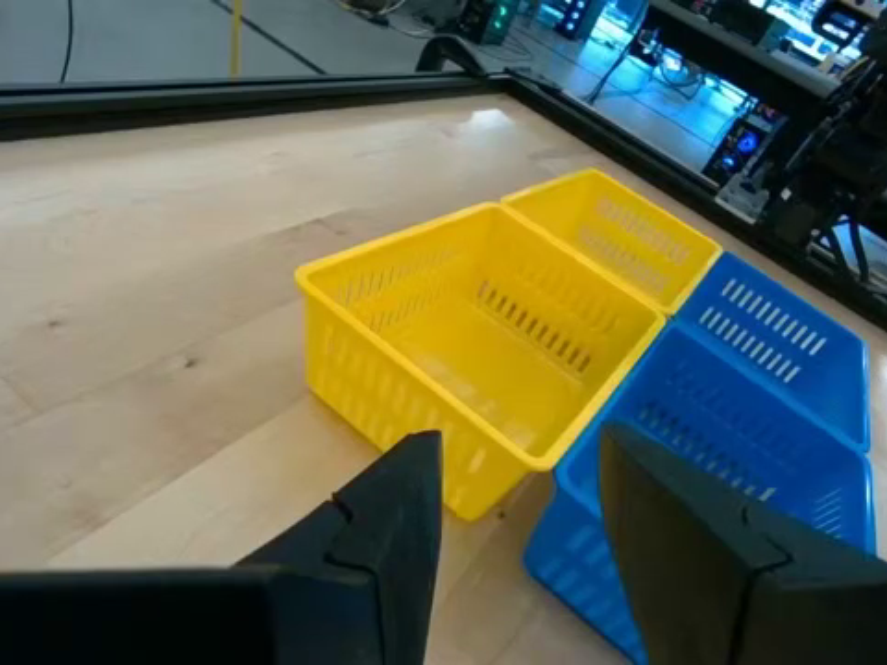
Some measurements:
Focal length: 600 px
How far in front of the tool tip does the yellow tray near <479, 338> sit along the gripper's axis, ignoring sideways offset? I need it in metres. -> 0.205 m
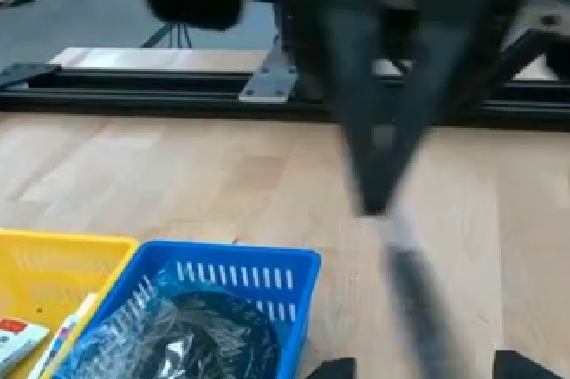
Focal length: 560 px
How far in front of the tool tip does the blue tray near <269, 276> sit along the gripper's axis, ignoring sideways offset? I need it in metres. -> 0.217 m
